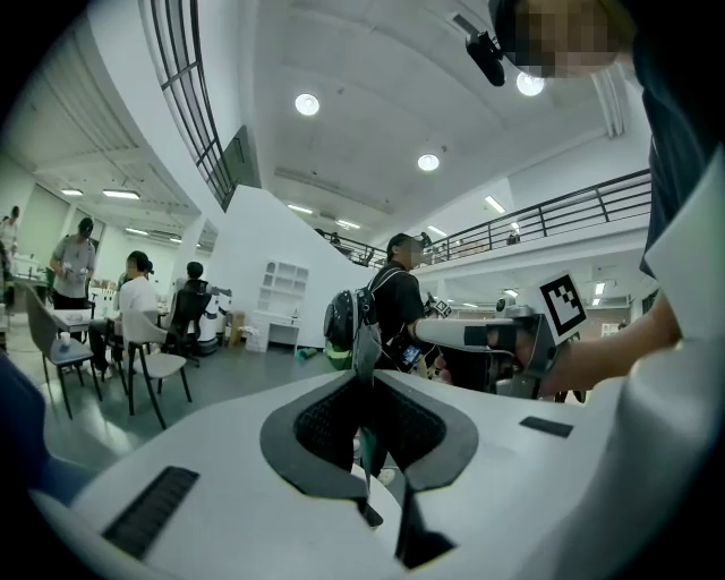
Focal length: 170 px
[request] If I'm looking through this camera, how far away is the surface at [239, 160]? (in cm) Roughly is fine.
[reply] Around 447cm.
[request] Tell me: the surface at [429, 169] or the surface at [514, 236], which is nearer the camera?
[reply] The surface at [514, 236] is closer.
[request] Where along the depth axis is the surface at [283, 276], counting from the camera? (in cm) Roughly is fine.
[reply] It's roughly 398cm from the lens.
